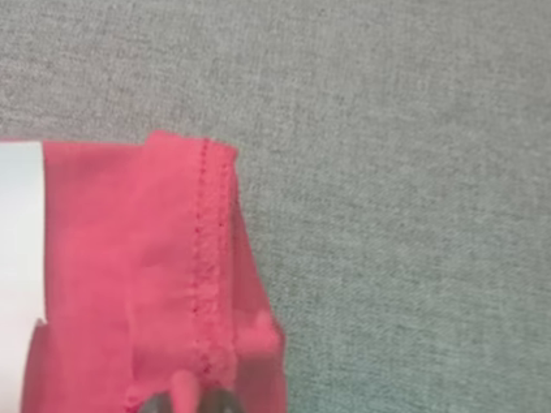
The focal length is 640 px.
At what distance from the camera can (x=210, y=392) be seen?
3.58 inches

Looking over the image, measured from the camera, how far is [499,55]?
218 millimetres

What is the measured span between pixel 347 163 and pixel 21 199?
0.306 ft

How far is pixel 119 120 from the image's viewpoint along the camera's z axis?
0.181 meters

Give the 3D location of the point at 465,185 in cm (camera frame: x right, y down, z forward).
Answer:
(5.0, -0.4, 18.7)

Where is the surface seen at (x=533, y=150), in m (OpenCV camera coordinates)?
(0.071, -0.014, 0.198)

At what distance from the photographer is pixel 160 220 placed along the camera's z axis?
0.118 meters

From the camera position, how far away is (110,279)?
0.119 m

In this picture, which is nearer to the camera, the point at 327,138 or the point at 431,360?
the point at 431,360

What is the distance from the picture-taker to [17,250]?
0.115 m

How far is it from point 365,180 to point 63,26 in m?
0.098

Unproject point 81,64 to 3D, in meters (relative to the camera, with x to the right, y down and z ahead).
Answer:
(-0.055, -0.040, 0.190)

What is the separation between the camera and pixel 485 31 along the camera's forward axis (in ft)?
0.731

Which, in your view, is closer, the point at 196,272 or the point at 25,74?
the point at 196,272

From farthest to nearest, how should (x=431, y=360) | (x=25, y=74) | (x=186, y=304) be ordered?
(x=25, y=74) → (x=431, y=360) → (x=186, y=304)

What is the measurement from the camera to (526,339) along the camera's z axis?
0.164 m

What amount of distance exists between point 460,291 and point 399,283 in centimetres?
1.5

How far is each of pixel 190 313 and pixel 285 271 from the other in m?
0.058

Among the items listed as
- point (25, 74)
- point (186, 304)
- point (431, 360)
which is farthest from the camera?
point (25, 74)

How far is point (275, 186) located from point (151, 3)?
0.073 m

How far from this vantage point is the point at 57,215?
0.397ft

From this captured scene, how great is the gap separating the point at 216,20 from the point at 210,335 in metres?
0.126
